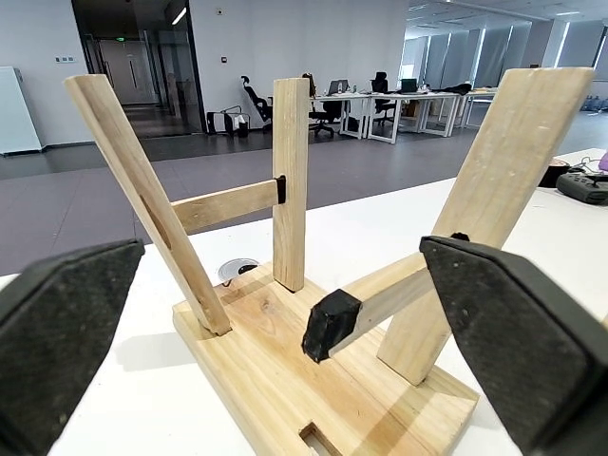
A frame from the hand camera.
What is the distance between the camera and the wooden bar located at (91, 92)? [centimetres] 16.8
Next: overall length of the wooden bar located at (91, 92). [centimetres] 20.9
